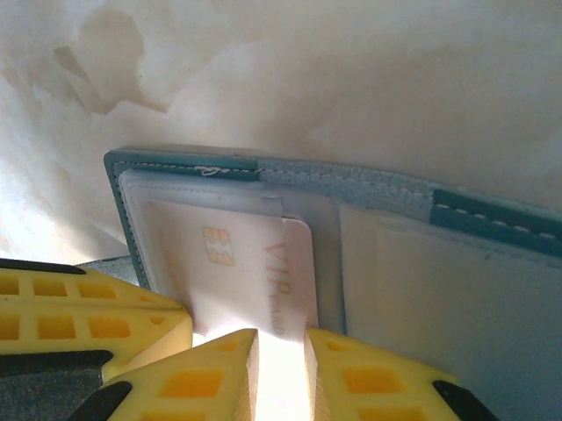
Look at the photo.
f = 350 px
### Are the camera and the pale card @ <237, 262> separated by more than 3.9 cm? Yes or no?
Yes.

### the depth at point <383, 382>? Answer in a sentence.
Point <383, 382> lies at roughly 7.1 cm from the camera.

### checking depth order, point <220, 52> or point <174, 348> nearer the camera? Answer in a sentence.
Out of point <220, 52> and point <174, 348>, closest to the camera is point <220, 52>.

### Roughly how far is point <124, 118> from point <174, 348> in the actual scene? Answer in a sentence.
The 3D distance between point <124, 118> and point <174, 348> comes to 7.0 cm.

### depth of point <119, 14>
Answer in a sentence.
The picture puts point <119, 14> at a depth of 8.8 cm.

